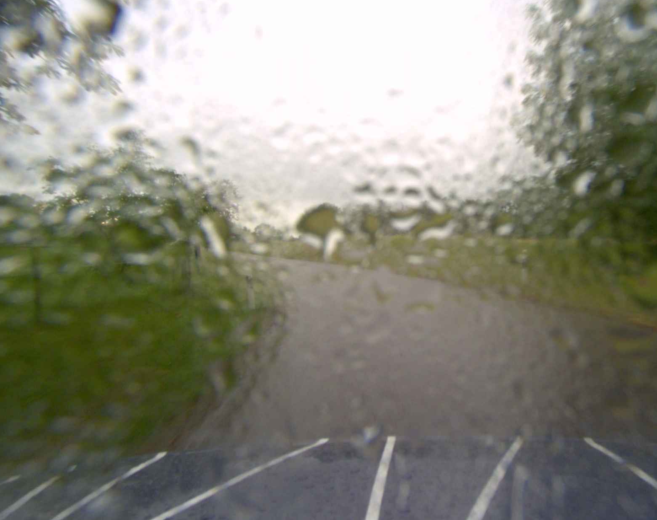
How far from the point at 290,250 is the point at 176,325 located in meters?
26.9

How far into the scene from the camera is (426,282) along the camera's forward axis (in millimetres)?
13218

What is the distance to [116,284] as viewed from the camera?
1215 cm

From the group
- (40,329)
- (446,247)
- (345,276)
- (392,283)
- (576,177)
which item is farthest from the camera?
(446,247)

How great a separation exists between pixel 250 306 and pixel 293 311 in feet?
4.09

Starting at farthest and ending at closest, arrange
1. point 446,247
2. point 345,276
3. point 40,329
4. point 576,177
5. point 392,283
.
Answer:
point 446,247
point 345,276
point 392,283
point 576,177
point 40,329

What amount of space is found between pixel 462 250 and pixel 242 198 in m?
14.9

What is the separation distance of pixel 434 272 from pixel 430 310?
619cm

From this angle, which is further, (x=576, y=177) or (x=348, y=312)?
(x=576, y=177)

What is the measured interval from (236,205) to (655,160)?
23.0m

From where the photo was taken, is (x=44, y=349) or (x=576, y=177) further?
(x=576, y=177)

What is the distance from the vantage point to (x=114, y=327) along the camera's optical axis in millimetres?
7403

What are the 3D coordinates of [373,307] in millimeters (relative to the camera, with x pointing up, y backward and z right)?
(-1151, -9235, 1155)

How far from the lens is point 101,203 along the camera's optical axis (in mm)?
11617

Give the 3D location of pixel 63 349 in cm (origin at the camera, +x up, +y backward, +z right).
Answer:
(-128, -633, -370)

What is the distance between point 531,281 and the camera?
9.75 m

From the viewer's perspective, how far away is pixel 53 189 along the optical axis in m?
11.3

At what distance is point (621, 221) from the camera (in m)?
12.1

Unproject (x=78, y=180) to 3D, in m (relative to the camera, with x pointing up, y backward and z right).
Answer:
(1.99, -10.57, -5.97)

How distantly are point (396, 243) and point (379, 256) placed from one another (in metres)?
3.09

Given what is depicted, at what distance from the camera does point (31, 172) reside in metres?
10.9

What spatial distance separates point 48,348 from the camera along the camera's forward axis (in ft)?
21.0
